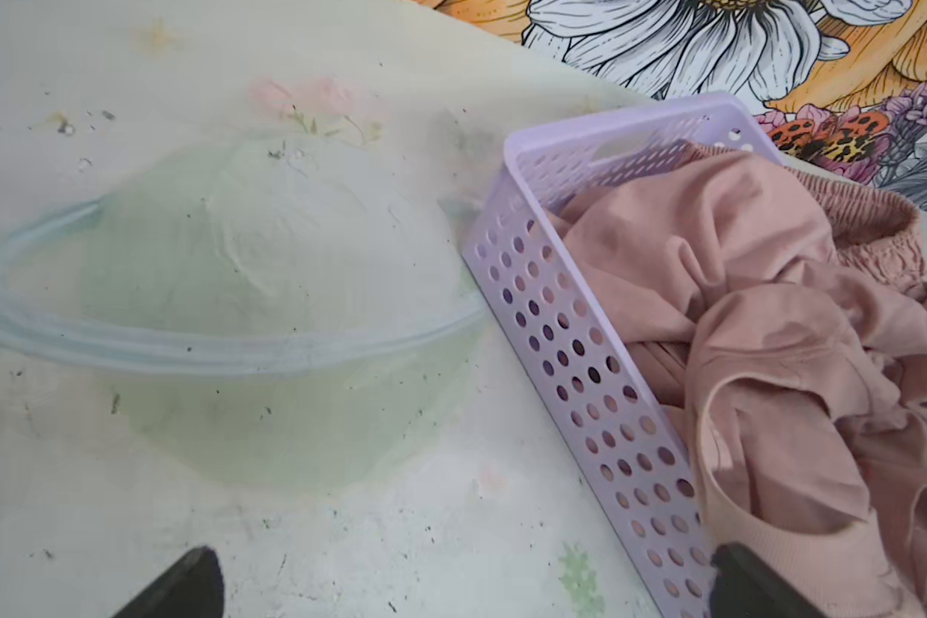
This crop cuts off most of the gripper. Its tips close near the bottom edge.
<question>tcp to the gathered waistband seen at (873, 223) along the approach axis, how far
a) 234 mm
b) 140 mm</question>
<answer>a</answer>
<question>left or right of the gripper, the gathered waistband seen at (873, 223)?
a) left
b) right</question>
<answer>b</answer>
